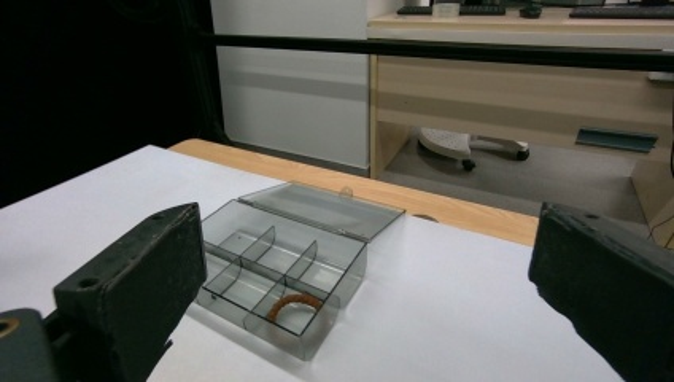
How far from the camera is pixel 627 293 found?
64 mm

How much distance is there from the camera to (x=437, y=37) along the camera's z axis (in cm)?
124.6

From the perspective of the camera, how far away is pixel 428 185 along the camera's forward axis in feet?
5.578

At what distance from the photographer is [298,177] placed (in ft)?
1.939

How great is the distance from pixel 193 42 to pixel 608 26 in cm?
140.6

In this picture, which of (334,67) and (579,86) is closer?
(579,86)

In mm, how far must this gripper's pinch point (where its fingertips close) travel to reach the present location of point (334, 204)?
356

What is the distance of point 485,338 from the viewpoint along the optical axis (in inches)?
11.78

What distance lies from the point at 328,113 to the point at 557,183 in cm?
116.0

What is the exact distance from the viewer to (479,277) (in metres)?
0.359

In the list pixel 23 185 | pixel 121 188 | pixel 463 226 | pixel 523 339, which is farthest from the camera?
pixel 23 185

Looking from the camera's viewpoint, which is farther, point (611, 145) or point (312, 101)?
point (312, 101)

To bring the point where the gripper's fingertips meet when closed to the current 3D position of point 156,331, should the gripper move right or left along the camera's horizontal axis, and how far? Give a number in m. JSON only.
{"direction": "left", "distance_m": 0.046}

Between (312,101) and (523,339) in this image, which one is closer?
(523,339)

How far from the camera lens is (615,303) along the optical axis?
66 millimetres

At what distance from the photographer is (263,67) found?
167.3cm

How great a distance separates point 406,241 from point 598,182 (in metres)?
1.734

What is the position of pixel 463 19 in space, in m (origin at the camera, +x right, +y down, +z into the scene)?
(0.470, -0.631, 1.271)

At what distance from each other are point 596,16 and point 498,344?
1.365 metres

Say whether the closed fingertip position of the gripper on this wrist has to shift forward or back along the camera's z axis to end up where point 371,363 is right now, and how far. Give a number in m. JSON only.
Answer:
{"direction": "forward", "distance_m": 0.171}

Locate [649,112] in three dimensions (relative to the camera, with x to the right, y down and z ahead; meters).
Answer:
(1.015, -0.254, 1.113)

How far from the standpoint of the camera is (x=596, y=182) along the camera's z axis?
1.669 m

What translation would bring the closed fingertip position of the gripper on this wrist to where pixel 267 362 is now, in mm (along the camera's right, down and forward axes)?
(-66, 136, 174)

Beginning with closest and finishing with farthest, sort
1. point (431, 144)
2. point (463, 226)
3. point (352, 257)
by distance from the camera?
point (352, 257) < point (463, 226) < point (431, 144)

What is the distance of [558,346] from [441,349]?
0.099 m

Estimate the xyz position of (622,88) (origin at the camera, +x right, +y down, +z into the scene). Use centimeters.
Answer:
(93.2, -33.3, 111.7)

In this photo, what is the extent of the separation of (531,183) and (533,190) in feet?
0.191
